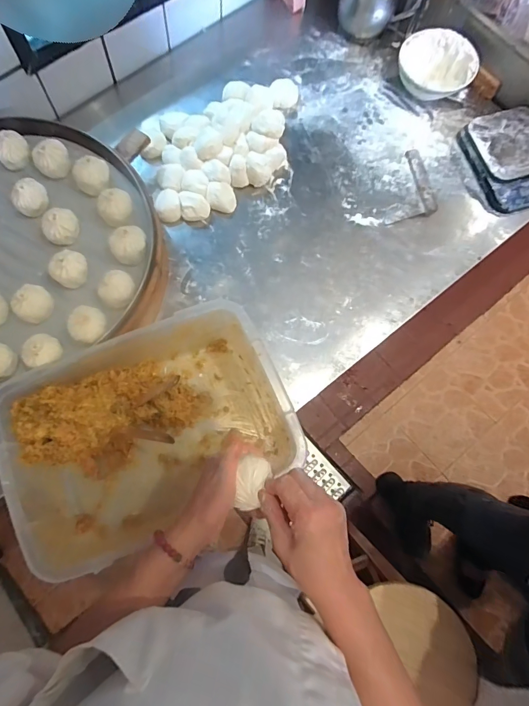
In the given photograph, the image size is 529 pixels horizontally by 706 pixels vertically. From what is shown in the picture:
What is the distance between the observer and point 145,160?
77.4 cm

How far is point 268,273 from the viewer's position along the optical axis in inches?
28.71

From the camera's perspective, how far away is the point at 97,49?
0.76 meters

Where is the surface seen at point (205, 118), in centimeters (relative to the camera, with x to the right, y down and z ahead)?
(-12.7, -48.4, 78.0)

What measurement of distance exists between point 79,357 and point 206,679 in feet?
1.41

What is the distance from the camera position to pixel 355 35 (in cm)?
89.7

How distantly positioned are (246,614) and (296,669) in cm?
6.3

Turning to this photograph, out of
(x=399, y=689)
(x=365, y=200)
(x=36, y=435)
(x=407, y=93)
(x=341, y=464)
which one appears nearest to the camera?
(x=399, y=689)

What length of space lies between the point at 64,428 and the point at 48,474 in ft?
0.40

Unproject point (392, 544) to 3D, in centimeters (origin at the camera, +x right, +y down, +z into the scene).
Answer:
(44.4, 68.0, 132.8)

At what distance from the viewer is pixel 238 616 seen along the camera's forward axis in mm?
305

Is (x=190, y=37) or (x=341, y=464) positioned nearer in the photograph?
(x=190, y=37)

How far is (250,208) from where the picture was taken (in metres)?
0.77

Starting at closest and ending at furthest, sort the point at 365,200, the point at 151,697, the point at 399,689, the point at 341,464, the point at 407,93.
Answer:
the point at 151,697 < the point at 399,689 < the point at 365,200 < the point at 407,93 < the point at 341,464

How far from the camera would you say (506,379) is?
1.56 metres

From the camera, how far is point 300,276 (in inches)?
28.86

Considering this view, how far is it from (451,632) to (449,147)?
0.98m

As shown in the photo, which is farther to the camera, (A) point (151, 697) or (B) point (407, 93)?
(B) point (407, 93)

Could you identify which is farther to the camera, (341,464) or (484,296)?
(484,296)

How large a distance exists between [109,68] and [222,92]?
249 millimetres

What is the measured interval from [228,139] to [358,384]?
3.416 ft

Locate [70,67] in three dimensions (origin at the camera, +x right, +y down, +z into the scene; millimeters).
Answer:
(-398, -577, 738)

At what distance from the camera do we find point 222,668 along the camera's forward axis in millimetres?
242
